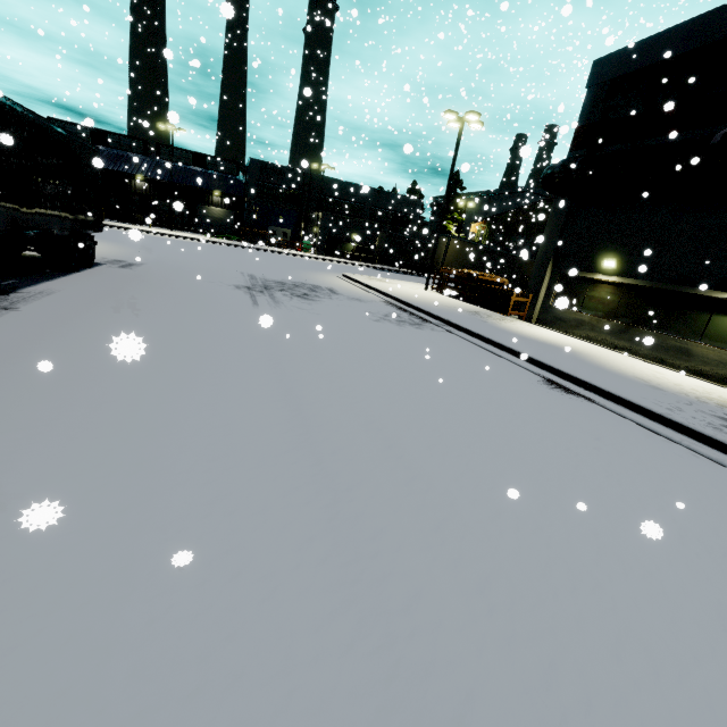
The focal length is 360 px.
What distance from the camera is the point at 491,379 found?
8078mm

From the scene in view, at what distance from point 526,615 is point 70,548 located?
3255mm

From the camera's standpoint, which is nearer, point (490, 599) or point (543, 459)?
point (490, 599)

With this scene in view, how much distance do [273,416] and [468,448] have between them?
2.64 metres

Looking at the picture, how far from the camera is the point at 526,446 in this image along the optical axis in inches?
205

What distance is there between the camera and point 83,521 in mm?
2738

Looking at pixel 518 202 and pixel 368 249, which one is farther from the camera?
pixel 518 202

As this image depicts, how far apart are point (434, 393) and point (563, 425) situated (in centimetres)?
224

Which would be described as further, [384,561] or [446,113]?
[446,113]

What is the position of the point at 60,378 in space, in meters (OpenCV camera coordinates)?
(-3.98, 0.20, 4.78)

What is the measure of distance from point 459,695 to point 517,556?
1.38 meters

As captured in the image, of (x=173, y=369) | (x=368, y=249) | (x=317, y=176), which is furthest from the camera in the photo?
(x=317, y=176)

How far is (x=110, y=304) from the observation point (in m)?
8.63

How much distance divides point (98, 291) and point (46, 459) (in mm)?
8092

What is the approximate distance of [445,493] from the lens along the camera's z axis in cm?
383

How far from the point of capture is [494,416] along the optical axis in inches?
240

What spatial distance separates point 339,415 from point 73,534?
3.10 m

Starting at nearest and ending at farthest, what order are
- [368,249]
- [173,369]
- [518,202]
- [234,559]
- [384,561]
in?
1. [234,559]
2. [384,561]
3. [173,369]
4. [368,249]
5. [518,202]

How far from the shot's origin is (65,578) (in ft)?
7.61

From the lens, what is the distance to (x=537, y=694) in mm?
2143

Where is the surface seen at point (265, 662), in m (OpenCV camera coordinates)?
(-0.55, 1.69, 2.05)

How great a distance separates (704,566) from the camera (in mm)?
3445

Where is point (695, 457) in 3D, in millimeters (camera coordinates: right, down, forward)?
(5395, 1522, 5902)
